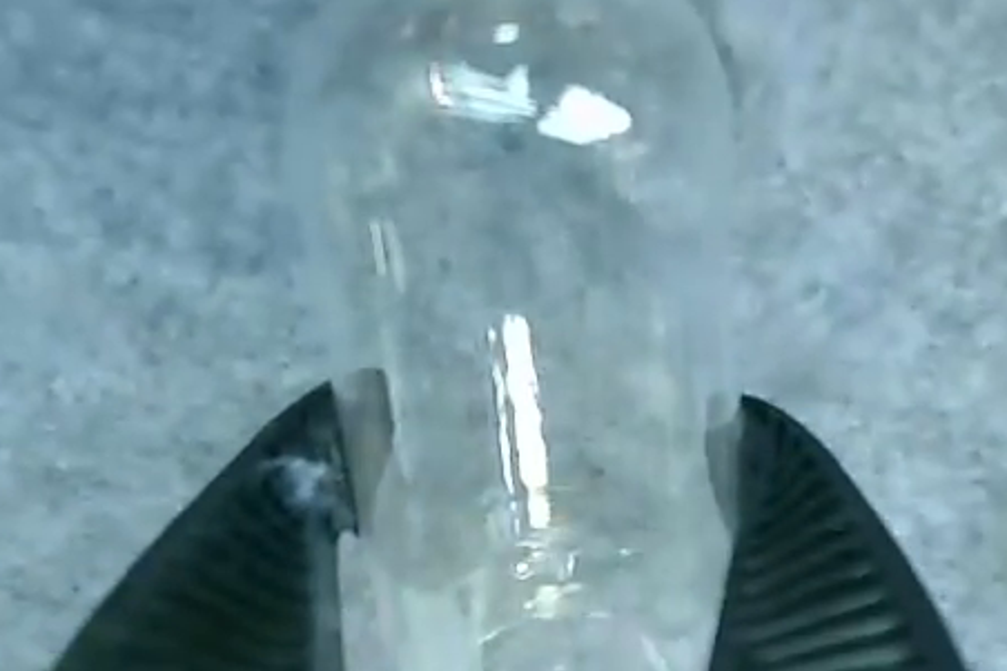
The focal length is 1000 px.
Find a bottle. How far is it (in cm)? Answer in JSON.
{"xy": [509, 101], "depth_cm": 10.7}
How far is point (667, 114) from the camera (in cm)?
10.8
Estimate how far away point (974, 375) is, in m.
0.127
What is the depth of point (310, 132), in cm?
11.4
